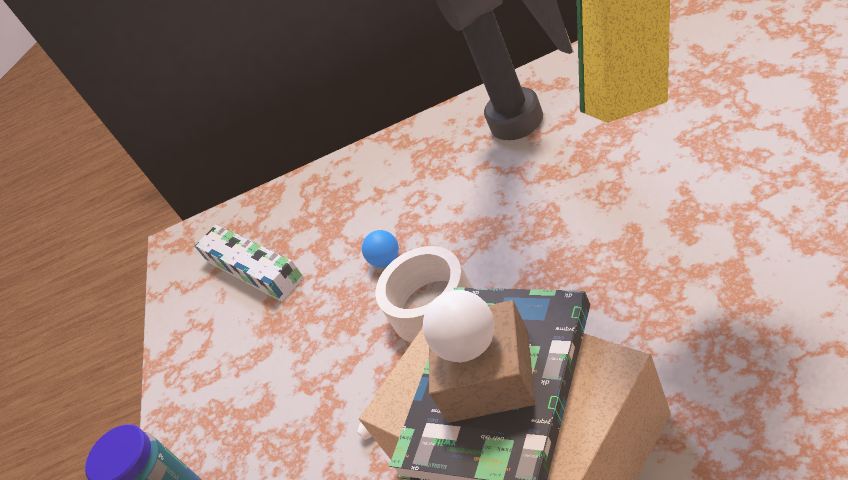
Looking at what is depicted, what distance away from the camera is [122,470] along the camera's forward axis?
2.583ft

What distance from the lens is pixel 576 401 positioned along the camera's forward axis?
723mm

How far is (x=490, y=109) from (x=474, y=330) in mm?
518

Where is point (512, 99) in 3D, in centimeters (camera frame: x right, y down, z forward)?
(11.0, -17.5, 109.5)

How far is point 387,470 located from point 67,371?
1.803 m

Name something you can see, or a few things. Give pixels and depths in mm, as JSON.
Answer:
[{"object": "box", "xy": [250, 262], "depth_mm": 1100}]

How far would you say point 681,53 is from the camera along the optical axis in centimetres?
111.9

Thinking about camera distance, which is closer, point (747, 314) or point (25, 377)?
point (747, 314)

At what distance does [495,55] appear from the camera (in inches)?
41.31

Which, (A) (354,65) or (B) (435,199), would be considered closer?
(B) (435,199)

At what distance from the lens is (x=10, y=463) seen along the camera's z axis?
2.235 meters

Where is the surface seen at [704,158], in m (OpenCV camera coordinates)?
(0.314, -0.091, 0.983)

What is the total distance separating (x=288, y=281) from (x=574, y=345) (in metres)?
0.448

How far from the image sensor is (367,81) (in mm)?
1381

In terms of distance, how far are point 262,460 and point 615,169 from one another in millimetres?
513

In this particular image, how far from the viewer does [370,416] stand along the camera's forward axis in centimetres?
79.1

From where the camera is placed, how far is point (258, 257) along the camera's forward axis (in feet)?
3.613

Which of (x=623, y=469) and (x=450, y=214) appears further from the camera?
(x=450, y=214)
